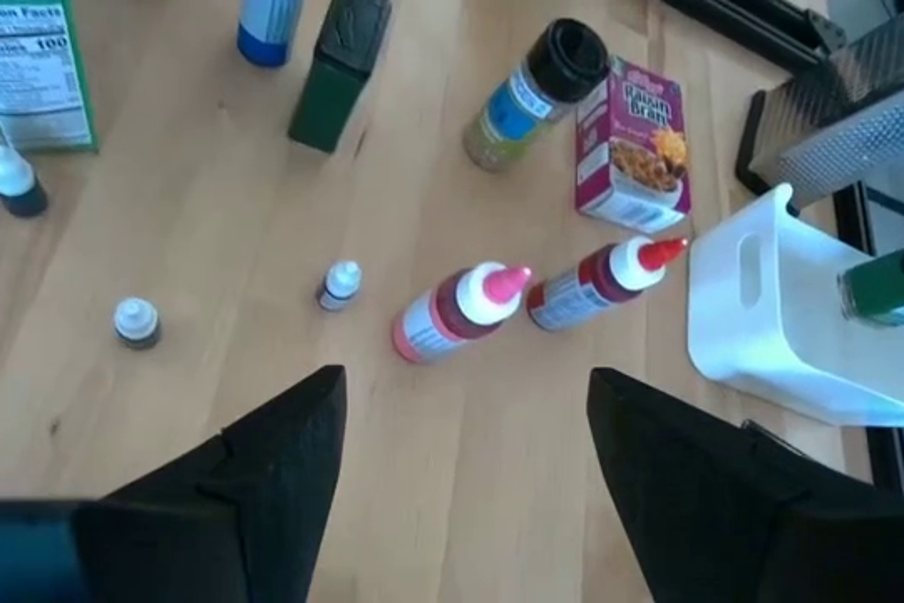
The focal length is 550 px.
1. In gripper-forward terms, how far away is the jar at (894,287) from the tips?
28.0cm
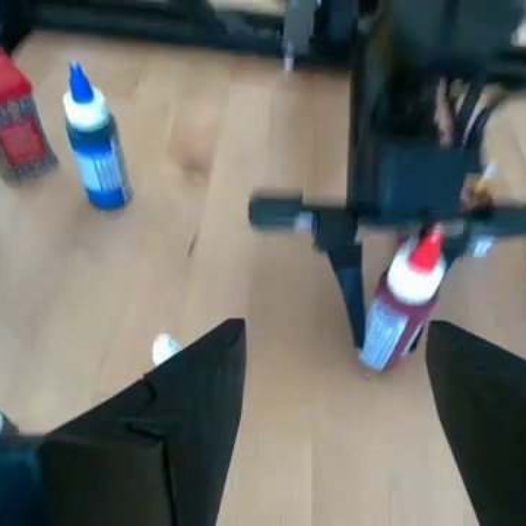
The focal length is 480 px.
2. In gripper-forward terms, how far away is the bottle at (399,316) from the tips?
14.2cm
